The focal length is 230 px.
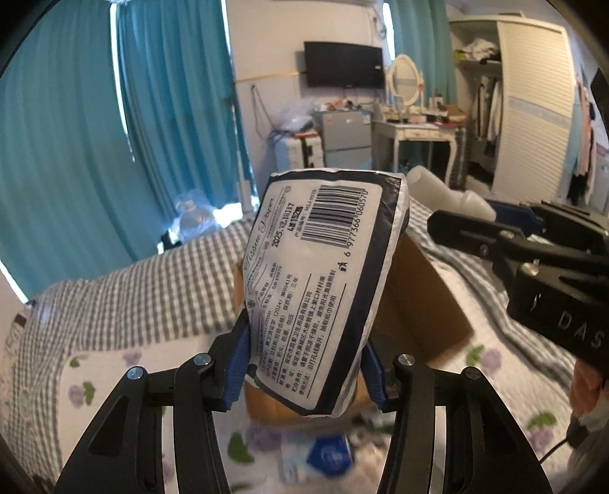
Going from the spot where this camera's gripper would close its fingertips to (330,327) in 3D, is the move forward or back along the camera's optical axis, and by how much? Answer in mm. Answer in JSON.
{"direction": "back", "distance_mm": 50}

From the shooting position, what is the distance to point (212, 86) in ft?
4.632

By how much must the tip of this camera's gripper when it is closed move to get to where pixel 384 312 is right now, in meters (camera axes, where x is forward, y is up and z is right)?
(0.185, -0.046, 0.117)

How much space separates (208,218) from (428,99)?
7.457 feet

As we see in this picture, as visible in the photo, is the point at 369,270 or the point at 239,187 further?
the point at 239,187

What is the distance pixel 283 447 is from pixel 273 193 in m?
0.251

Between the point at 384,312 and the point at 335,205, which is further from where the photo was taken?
the point at 384,312

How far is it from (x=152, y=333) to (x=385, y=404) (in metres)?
0.382

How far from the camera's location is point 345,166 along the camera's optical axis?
1.646 metres

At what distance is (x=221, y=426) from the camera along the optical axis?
22.2 cm

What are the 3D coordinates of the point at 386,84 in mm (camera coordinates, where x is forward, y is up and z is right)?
(1568, 1509, 743)

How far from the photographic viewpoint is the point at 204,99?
1.455m

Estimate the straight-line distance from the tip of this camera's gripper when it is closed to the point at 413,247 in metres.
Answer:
0.198

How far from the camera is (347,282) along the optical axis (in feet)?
0.273

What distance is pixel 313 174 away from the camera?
0.350 feet

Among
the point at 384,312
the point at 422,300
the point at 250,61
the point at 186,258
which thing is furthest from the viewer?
the point at 250,61

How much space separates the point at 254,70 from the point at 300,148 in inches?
31.98

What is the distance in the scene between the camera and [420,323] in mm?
264

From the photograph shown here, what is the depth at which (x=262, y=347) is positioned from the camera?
9.0 cm

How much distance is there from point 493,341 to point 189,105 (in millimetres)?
2148

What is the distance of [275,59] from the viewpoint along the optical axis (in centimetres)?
135.2

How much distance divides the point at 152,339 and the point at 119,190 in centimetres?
141.1

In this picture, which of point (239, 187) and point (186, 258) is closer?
point (186, 258)

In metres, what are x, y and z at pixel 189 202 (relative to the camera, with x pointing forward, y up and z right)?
(1.310, 0.328, -0.695)

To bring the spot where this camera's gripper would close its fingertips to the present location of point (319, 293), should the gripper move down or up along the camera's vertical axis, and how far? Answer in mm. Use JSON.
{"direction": "up", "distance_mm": 21}

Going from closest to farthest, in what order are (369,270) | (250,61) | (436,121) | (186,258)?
(369,270) → (186,258) → (250,61) → (436,121)

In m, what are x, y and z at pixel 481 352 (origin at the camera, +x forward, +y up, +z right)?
(0.250, -0.143, 0.264)
